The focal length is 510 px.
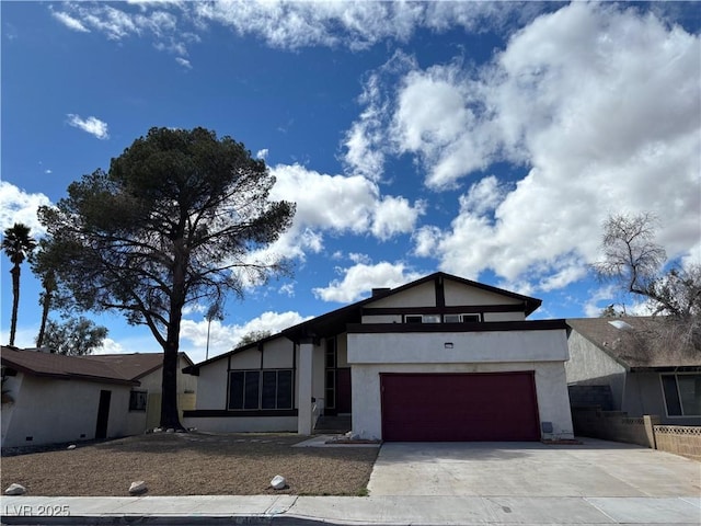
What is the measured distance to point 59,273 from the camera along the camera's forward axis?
18516 mm

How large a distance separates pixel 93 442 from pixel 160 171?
1095 centimetres

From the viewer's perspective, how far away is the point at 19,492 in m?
9.00

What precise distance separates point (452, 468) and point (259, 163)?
14600mm

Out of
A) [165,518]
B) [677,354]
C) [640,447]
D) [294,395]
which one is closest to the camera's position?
[165,518]

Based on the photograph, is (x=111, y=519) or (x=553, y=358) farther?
(x=553, y=358)

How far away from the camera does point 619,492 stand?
852cm

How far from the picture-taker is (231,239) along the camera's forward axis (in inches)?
825

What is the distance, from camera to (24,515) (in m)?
7.51

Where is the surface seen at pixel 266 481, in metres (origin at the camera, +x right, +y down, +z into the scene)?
(-1.53, 3.99, 9.33)

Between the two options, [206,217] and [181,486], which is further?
[206,217]

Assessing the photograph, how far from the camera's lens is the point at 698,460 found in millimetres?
11414

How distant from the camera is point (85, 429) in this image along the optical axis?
70.3ft

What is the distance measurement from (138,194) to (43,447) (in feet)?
31.3

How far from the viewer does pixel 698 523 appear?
6.87m

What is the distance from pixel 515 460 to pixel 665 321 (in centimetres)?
998

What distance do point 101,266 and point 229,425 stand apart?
851 centimetres

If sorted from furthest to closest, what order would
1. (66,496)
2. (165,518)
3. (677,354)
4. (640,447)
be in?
1. (677,354)
2. (640,447)
3. (66,496)
4. (165,518)

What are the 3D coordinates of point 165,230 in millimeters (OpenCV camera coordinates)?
(-7277, -1274, 20125)

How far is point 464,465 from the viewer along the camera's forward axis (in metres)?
11.1

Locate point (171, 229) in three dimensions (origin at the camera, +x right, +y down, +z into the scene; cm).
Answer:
(-710, -132, 2023)

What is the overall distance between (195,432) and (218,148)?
11.1 m

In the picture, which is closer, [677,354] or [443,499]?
[443,499]
